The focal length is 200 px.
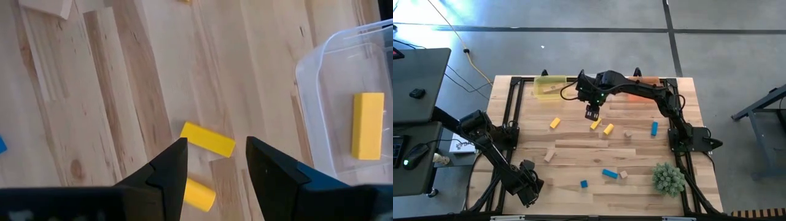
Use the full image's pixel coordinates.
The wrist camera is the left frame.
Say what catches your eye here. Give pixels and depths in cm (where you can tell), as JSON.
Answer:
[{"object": "yellow block", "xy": [368, 125], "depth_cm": 26.3}, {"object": "clear tub", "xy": [350, 99]}]

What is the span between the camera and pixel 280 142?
0.949ft

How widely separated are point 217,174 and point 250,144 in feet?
0.68

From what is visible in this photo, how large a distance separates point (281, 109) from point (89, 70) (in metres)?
0.28

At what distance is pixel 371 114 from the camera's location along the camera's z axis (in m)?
0.26

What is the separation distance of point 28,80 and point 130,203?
354 millimetres

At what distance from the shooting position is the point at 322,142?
11.33 inches

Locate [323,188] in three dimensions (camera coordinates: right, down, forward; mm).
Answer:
(34, 21, 54)

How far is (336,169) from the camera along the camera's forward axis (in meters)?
0.29

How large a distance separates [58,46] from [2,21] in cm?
8.7

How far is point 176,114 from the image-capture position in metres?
0.29

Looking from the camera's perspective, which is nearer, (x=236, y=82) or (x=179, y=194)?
(x=179, y=194)

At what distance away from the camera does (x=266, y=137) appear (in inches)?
11.39

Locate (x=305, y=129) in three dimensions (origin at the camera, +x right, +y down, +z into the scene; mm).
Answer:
(153, 26, 287)

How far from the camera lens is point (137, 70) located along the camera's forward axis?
28.9 cm

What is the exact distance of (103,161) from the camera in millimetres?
297

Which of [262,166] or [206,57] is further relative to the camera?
[206,57]
